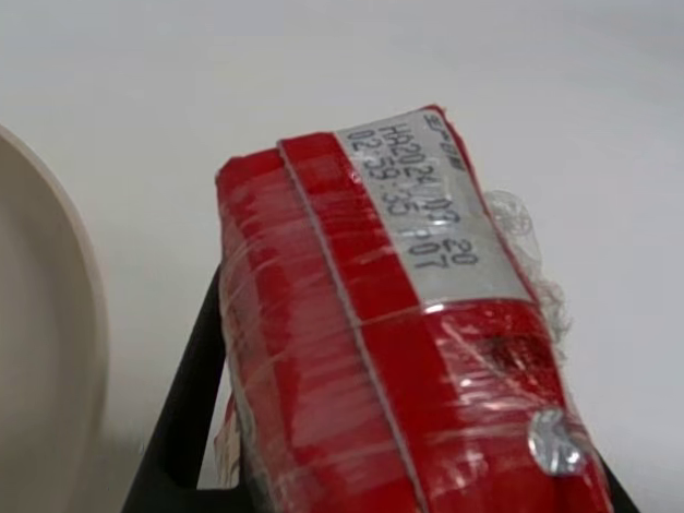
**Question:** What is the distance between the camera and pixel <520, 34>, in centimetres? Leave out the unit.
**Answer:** 29.9

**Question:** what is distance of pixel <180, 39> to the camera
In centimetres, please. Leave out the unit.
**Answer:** 28.4

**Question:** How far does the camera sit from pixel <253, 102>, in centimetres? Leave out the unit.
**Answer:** 27.0

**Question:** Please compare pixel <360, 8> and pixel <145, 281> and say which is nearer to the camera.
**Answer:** pixel <145, 281>

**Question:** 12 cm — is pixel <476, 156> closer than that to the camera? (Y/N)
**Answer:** N.

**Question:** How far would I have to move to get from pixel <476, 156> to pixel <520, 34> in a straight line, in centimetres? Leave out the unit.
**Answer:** 7.0

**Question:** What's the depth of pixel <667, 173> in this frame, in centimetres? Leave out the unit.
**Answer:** 26.6

